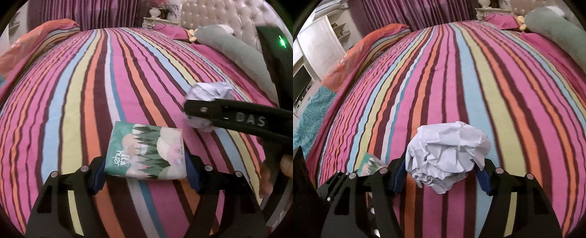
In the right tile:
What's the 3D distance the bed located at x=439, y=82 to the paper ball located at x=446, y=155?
19.9 cm.
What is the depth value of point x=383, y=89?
30.4 cm.
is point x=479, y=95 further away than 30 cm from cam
No.
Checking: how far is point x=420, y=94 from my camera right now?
24.1 cm.
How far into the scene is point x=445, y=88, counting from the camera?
23.1 cm.
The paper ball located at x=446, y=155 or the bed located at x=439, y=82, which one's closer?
The paper ball.
